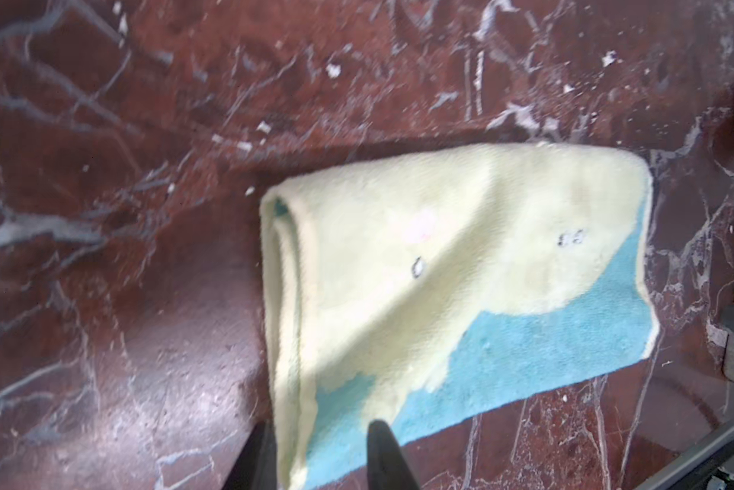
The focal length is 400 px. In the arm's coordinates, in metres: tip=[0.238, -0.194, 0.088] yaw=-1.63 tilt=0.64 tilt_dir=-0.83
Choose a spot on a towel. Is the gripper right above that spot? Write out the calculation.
Towel: pixel (453, 270)
Spot straight below the gripper: (229, 345)
Gap right in the picture ≈ 0.101 m
Gap up in the picture ≈ 0.026 m
Picture right, in the arm's axes = (cos(yaw), sin(yaw)) = (cos(-1.63), sin(-1.63)) = (-0.059, -0.998)
Picture up, in the arm's axes = (-sin(yaw), cos(yaw)) = (0.998, -0.059)
Move = gap right × picture right + gap up × picture up = 0.101 × (-0.059, -0.998) + 0.026 × (0.998, -0.059) = (0.020, -0.102) m
Goal = tip + move = (0.238, -0.194) + (0.020, -0.102) = (0.258, -0.296) m
Distance to move = √(0.020² + (-0.102)²) = 0.104 m
Lined up (within 0.02 m)? 0.104 ≥ 0.02, so no
